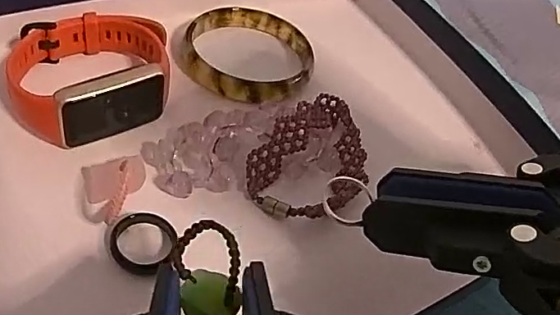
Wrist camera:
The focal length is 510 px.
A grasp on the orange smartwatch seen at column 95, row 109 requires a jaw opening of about 2.4 inches.
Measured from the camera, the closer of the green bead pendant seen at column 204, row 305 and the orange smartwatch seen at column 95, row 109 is the green bead pendant.
